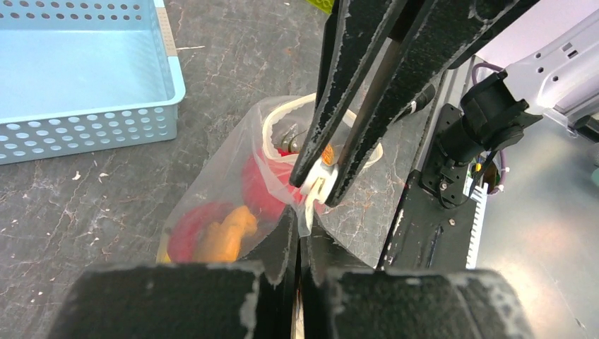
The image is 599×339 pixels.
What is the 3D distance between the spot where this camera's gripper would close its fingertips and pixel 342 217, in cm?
26.0

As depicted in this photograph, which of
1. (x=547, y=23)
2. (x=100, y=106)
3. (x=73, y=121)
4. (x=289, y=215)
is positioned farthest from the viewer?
(x=547, y=23)

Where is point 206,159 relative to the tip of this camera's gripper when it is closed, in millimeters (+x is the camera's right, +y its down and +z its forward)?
(-120, -32, 231)

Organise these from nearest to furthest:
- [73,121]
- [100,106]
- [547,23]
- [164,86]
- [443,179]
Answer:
[73,121] < [100,106] < [164,86] < [443,179] < [547,23]

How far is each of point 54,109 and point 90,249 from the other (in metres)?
0.177

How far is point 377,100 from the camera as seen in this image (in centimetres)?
9.1

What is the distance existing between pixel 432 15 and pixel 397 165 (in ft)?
1.334

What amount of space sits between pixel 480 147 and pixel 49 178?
54.6cm

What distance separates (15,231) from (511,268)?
60.5cm

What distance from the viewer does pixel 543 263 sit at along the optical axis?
463 millimetres

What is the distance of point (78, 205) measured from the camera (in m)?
0.317

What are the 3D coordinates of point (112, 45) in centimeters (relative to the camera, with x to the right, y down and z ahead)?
(-26.2, -17.1, 41.3)

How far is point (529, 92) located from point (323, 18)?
0.374 meters

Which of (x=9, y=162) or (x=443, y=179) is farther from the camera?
(x=443, y=179)

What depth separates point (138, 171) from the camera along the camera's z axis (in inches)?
13.80

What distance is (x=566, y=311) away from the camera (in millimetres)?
434

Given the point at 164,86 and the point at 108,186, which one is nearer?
the point at 108,186

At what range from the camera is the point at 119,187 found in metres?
0.337

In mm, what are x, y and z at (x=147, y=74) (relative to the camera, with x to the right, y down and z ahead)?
(-211, -130, 409)

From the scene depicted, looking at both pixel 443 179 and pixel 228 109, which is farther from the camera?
pixel 443 179

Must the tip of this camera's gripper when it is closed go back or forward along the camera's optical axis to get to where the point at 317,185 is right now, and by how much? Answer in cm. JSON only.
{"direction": "back", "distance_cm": 4.2}

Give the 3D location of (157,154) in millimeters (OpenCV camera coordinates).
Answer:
(-177, -19, 365)

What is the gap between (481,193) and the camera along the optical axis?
0.490 meters

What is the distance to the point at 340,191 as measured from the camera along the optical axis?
0.362 feet

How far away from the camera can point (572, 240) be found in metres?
0.503

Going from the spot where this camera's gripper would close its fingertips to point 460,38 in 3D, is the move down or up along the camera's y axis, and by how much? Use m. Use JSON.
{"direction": "up", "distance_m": 0.053}

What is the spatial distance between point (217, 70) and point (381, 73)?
40.6cm
